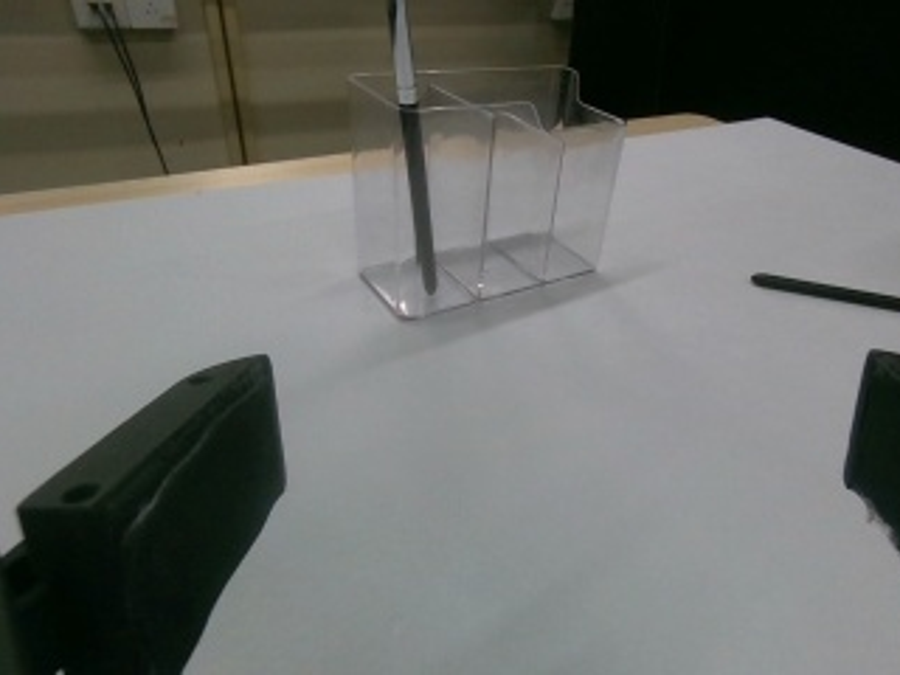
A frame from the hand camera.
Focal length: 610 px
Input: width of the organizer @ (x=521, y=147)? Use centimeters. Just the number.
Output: 13.0
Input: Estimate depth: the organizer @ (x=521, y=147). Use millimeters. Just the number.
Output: 276
